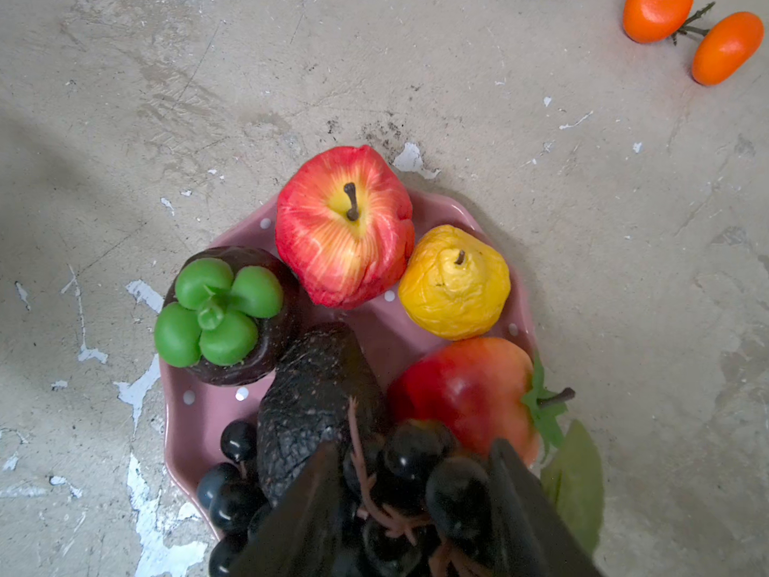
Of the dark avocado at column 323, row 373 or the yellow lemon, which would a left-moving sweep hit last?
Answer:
the dark avocado
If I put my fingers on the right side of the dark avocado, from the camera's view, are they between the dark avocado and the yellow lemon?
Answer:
yes
